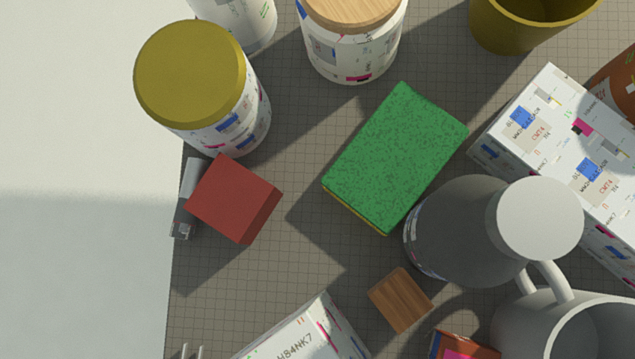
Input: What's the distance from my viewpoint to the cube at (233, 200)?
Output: 0.378 m
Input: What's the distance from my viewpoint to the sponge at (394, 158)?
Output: 0.391 m
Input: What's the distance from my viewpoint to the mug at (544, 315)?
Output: 0.311 m
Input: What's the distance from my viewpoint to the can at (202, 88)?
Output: 0.327 m
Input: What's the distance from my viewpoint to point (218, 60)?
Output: 0.329 m
